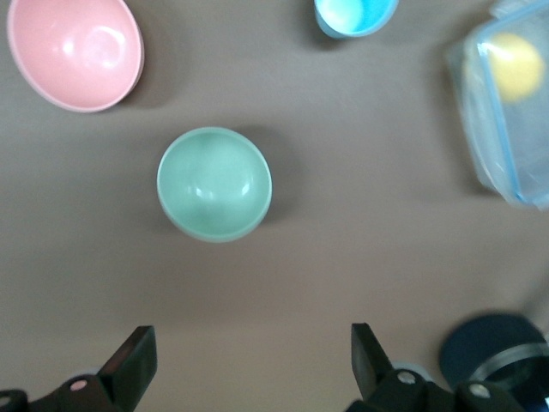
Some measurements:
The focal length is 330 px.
Out of reach or not: with a 0.4 meters straight-line reach from the fingertips, is the green bowl seen at (x=214, y=184) out of reach?
no

Looking at this image, is the blue bowl seen at (x=341, y=19) placed to the right or the left of the green bowl seen at (x=214, y=184)?
right

Which way, up or down in the image, would the blue bowl seen at (x=341, y=19) have to slide to end up at the green bowl seen at (x=214, y=184)?
down

